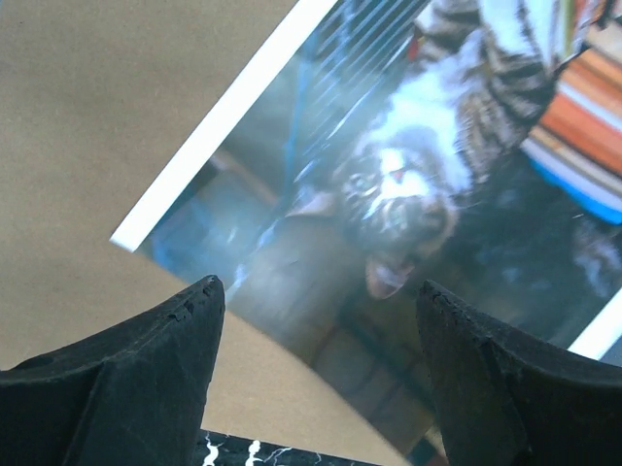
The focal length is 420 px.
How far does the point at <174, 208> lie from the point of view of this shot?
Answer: Close to 26.5 cm.
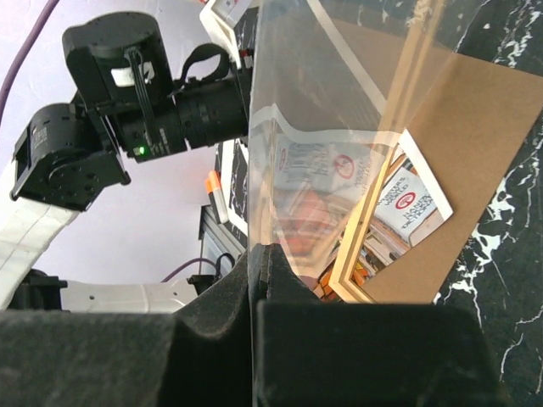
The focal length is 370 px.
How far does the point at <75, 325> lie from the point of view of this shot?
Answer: Close to 3.3 cm.
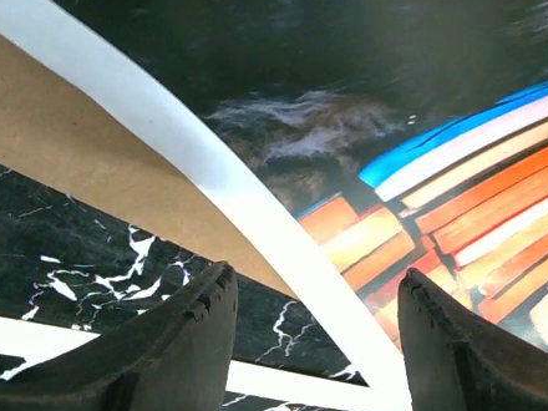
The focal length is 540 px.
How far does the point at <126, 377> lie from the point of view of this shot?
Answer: Close to 7.4 cm.
